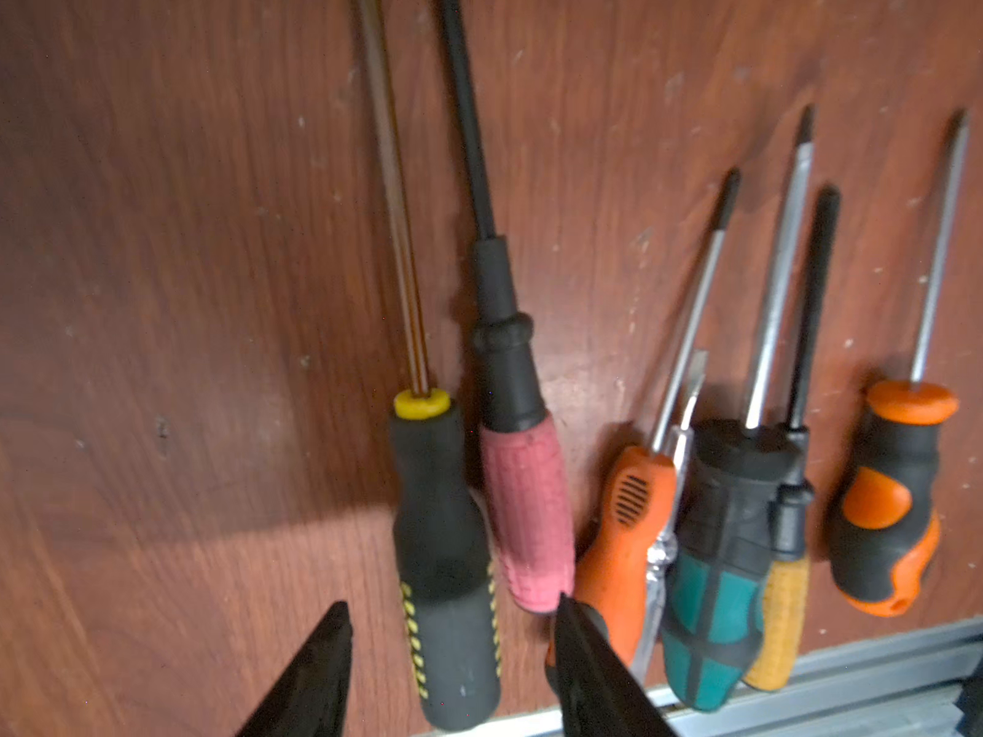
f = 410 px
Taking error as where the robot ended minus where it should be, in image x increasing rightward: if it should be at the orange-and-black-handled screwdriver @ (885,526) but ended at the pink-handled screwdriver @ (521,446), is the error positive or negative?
Negative

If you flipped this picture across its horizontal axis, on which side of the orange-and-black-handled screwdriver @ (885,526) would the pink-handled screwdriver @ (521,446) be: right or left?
Left

